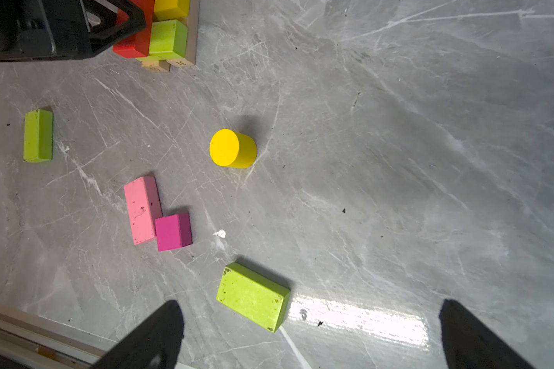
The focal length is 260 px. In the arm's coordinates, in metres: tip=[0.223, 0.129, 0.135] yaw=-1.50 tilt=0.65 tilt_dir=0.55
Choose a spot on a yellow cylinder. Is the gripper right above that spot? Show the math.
Yellow cylinder: pixel (231, 146)
Going straight down, the gripper lands at: (359, 246)
Gap right in the image ~ -0.099 m
Gap up in the image ~ 0.077 m
Image right, in the arm's axes = (cos(yaw), sin(yaw)) = (cos(-1.50), sin(-1.50)) = (0.071, -0.997)
Image up, in the arm's axes = (-sin(yaw), cos(yaw)) = (0.997, 0.071)
Move = gap right * image right + gap up * image up = -0.099 * (0.071, -0.997) + 0.077 * (0.997, 0.071) = (0.070, 0.104) m
Goal = tip + move = (0.223, 0.129) + (0.070, 0.104) = (0.293, 0.233) m
Length of the move = sqrt(0.070**2 + 0.104**2) = 0.125 m
Lined up (within 0.02 m)? 0.125 >= 0.02, so no
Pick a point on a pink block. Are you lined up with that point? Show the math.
Pink block: pixel (141, 192)
Going straight down, the gripper lands at: (359, 246)
Gap right in the image ~ -0.217 m
Gap up in the image ~ 0.042 m
Image right, in the arm's axes = (cos(yaw), sin(yaw)) = (cos(-1.50), sin(-1.50)) = (0.071, -0.997)
Image up, in the arm's axes = (-sin(yaw), cos(yaw)) = (0.997, 0.071)
Move = gap right * image right + gap up * image up = -0.217 * (0.071, -0.997) + 0.042 * (0.997, 0.071) = (0.026, 0.219) m
Goal = tip + move = (0.223, 0.129) + (0.026, 0.219) = (0.249, 0.348) m
Length of the move = sqrt(0.026**2 + 0.219**2) = 0.221 m
Lined up (within 0.02 m)? 0.221 >= 0.02, so no
